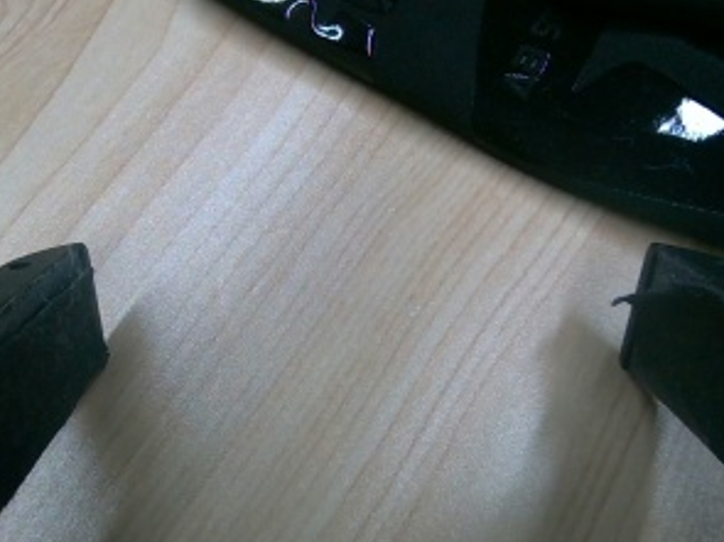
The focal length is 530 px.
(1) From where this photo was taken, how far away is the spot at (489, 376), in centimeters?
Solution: 9.6 cm
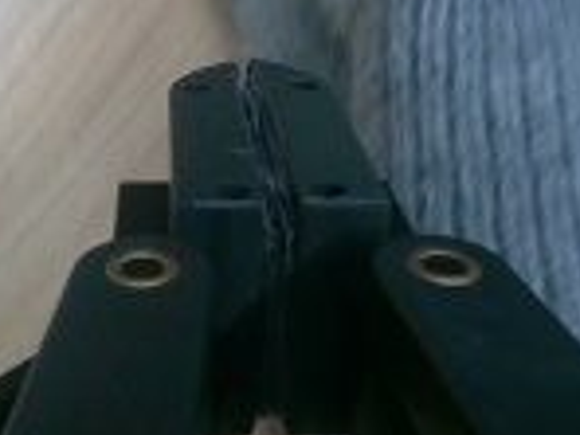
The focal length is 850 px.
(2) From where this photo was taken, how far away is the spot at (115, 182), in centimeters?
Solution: 15.1 cm
